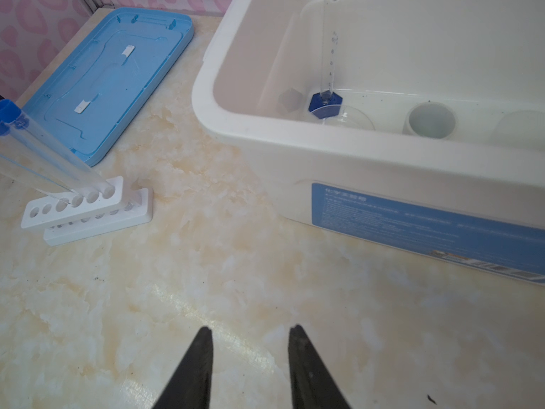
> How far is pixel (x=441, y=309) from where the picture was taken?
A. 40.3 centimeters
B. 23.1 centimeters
B.
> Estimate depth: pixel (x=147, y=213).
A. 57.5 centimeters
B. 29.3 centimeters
B.
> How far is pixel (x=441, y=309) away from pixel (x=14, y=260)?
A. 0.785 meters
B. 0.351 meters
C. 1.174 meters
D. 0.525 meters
D.
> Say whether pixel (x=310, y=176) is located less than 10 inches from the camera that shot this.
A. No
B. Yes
B.
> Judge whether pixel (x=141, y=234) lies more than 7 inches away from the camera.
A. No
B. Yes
B.
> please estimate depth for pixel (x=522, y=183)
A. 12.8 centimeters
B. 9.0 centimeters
B.
